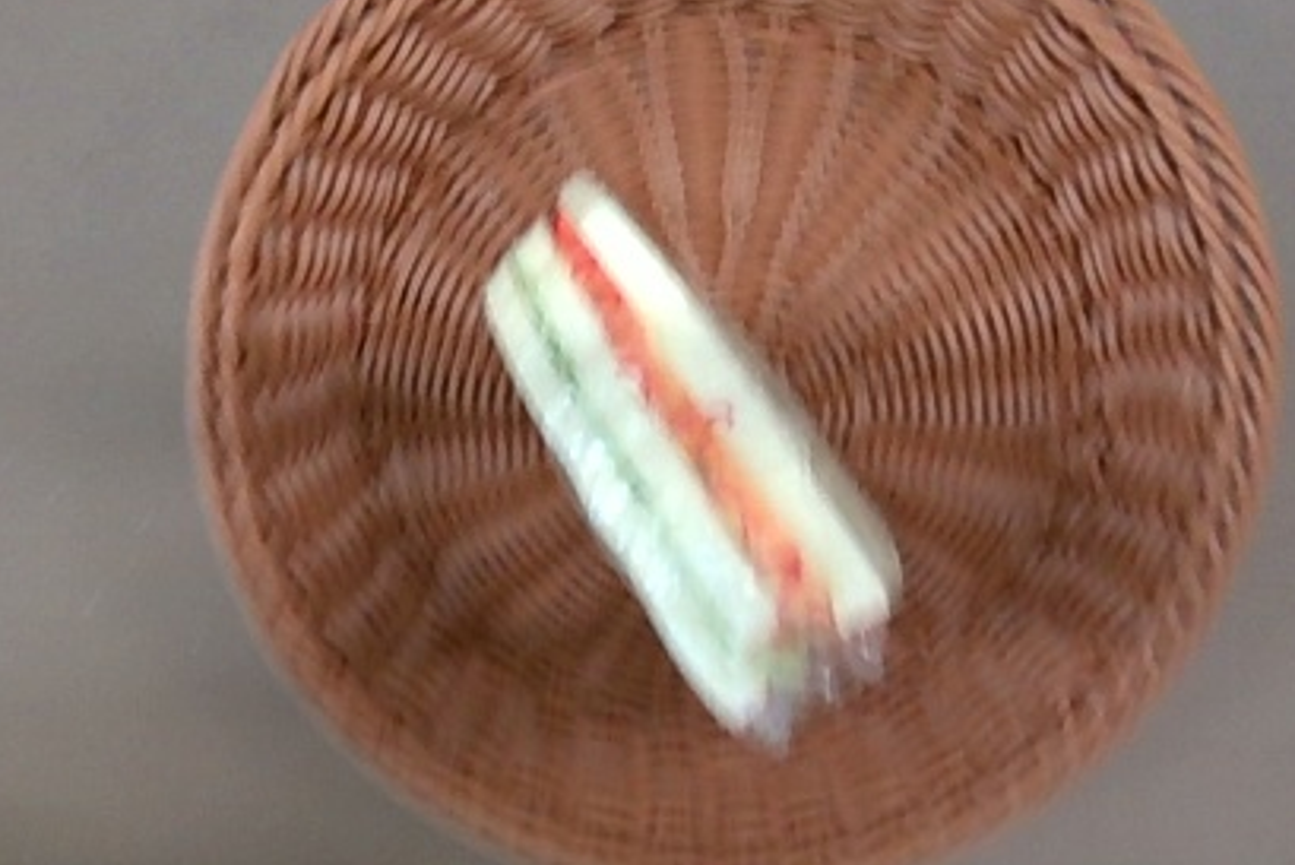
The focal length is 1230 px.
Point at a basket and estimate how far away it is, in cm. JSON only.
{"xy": [365, 720], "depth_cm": 36.4}
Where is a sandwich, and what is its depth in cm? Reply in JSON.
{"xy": [688, 464], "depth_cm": 29.3}
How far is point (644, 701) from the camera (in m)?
0.408
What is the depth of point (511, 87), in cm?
34.3
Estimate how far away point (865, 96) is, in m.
0.345
